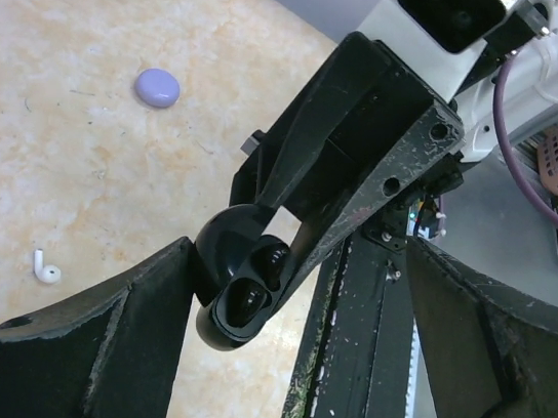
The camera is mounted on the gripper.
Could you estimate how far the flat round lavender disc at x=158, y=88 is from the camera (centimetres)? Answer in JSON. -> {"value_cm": 46.7}
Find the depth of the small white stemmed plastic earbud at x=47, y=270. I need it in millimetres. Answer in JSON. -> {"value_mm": 347}
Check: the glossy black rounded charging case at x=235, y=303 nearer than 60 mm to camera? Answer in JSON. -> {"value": false}
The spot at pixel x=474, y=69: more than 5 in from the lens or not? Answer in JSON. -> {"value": true}
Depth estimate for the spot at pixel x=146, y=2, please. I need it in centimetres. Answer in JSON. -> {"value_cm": 54.0}
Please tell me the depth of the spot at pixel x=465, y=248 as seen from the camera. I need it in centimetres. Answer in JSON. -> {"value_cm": 62.4}
